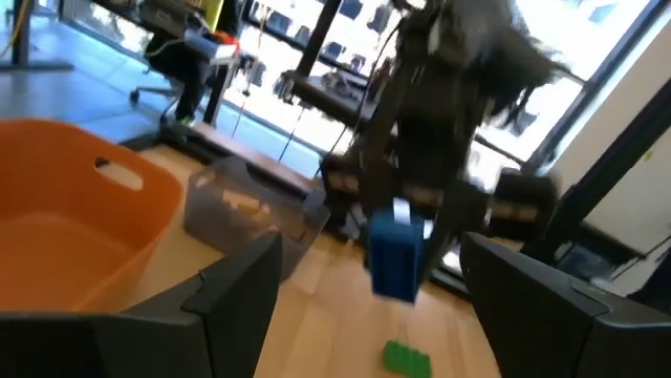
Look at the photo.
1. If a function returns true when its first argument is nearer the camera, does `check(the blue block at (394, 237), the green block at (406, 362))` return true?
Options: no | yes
yes
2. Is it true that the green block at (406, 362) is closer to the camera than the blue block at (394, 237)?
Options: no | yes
no
